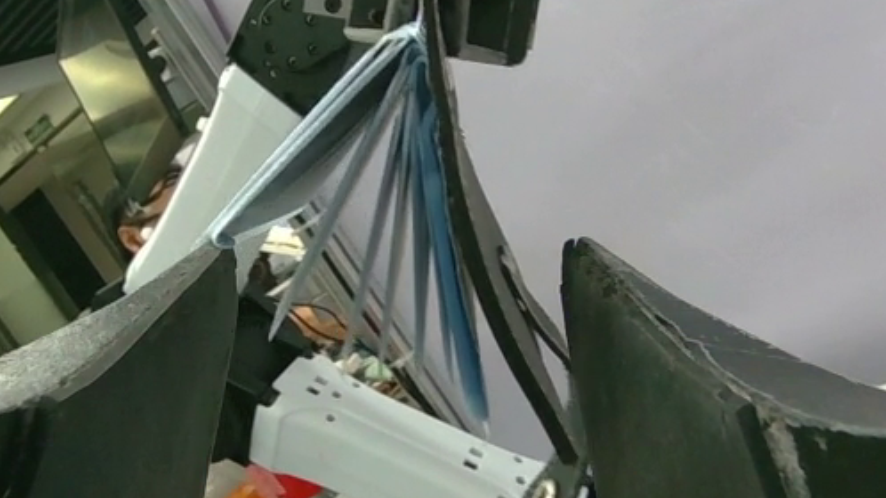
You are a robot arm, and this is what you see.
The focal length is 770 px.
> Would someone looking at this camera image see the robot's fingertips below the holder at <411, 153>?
yes
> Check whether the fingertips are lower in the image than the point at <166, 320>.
no
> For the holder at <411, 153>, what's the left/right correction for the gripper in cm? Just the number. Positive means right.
0.3
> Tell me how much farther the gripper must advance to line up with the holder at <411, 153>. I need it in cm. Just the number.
0.7
